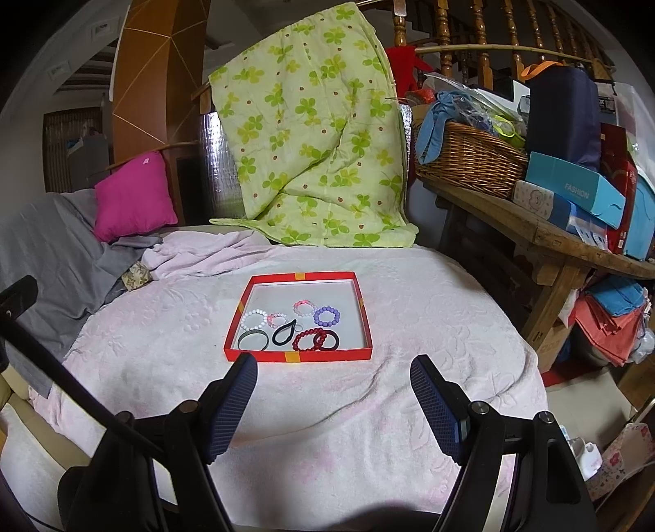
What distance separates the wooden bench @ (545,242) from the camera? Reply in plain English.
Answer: It's roughly 0.377 metres from the lens.
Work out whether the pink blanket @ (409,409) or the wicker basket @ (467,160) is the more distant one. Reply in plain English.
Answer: The wicker basket, by depth.
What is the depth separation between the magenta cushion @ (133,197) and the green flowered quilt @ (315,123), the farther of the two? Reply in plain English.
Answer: by 0.176 metres
